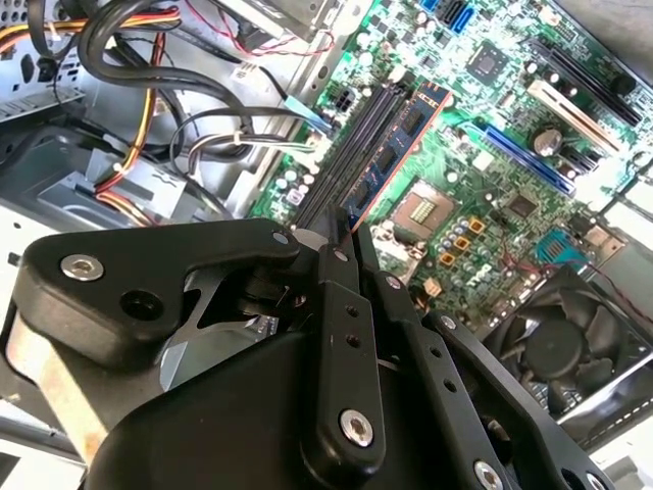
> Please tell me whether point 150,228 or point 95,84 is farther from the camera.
Farther: point 95,84
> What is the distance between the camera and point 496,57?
Estimated at 27.3 cm.
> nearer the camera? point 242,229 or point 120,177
Point 242,229, by the look of it.
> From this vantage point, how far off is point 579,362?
It's 25.5 cm away.
